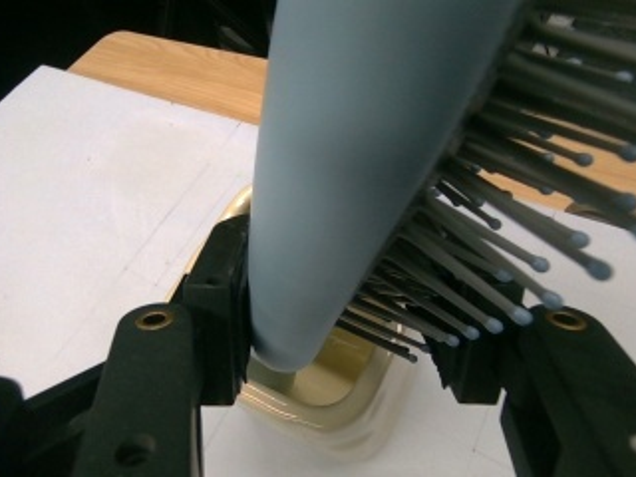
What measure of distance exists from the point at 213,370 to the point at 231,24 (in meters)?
1.54

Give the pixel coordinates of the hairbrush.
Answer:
(356, 150)

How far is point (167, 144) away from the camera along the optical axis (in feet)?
1.18

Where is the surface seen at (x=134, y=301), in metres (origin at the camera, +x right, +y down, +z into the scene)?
(-0.122, 0.042, 0.282)

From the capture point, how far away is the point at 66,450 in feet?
0.19

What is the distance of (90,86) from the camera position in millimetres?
422

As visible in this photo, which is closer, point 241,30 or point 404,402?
point 404,402

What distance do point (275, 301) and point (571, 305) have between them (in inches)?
8.61

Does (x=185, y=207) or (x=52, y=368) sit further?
(x=185, y=207)

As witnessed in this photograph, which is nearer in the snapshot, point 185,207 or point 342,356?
point 342,356

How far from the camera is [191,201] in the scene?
1.052 ft

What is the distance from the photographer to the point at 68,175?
357mm

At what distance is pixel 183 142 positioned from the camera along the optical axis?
1.171 feet

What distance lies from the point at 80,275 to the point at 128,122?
15.5 centimetres

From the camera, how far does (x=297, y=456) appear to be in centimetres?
21.8

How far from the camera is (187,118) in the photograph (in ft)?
1.22

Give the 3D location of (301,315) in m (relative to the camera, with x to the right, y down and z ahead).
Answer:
(-0.003, 0.014, 0.078)

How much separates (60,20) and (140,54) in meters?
0.88
